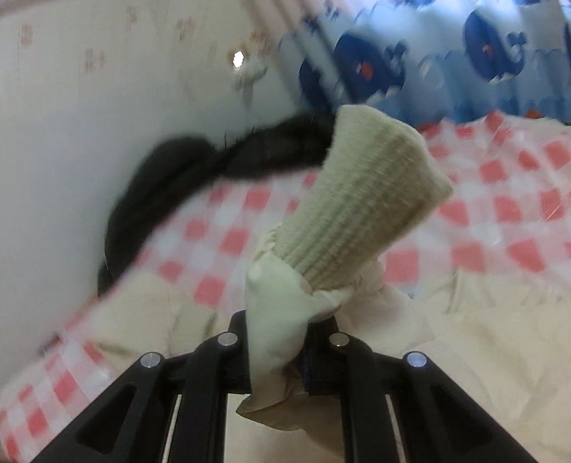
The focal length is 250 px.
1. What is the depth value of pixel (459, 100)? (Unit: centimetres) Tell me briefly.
Measured from the camera, pixel (459, 100) is 51.1 centimetres away.
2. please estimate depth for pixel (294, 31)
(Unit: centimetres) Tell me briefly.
The distance between the lens and pixel (294, 31) is 55.0 centimetres.
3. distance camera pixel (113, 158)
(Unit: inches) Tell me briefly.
Along the camera's viewing axis, pixel (113, 158) is 23.8 inches out.
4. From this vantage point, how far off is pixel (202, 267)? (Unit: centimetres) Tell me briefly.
Seen from the camera, pixel (202, 267) lies at a depth of 47.0 centimetres.
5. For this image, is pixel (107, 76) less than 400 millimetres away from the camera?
Nope
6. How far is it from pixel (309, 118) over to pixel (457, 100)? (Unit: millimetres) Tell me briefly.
The segment joining pixel (309, 118) and pixel (457, 100) has a length of 449 millimetres.
